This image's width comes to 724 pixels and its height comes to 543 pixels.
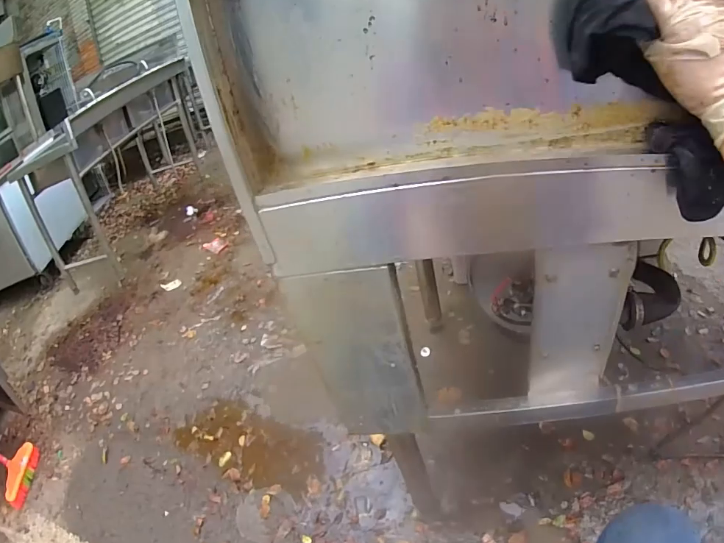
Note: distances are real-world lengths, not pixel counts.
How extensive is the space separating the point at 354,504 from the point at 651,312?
781 millimetres

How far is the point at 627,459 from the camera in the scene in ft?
2.760

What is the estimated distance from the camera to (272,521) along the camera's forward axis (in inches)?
38.07

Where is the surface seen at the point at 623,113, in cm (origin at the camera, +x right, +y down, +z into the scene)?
(22.7, -15.2, 34.1)

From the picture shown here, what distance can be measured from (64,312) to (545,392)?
99.62 inches

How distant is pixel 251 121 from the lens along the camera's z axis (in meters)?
0.414

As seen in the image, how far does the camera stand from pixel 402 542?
84.9 cm

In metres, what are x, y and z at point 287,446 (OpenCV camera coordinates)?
(-0.218, 0.458, 1.139)

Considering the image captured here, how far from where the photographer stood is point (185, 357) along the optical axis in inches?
61.36

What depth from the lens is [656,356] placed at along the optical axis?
1044 mm

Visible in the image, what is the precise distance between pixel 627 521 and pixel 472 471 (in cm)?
53.7

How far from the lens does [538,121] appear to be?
14.42 inches

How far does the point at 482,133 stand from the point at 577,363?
322 mm

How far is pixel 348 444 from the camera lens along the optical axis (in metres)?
1.096

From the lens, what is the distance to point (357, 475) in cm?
101.5

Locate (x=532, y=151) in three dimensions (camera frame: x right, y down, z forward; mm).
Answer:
(152, -114, 383)
